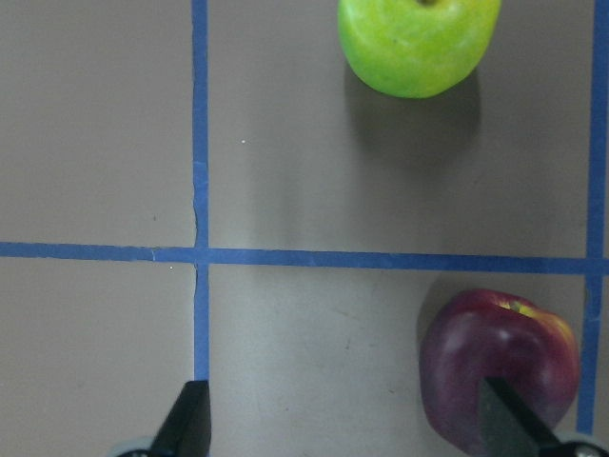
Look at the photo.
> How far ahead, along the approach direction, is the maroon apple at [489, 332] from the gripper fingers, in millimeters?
55 mm from the fingertips.
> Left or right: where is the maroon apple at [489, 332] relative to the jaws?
I'm going with right.
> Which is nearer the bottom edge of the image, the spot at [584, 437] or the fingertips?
The spot at [584, 437] is closer to the bottom edge than the fingertips.
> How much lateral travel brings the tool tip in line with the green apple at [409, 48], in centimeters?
Probably 3 cm to the right.
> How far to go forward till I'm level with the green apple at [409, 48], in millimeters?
58 mm along the approach axis.
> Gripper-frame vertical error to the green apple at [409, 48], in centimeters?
The gripper should go 14 cm up.
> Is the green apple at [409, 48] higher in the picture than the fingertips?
Yes.
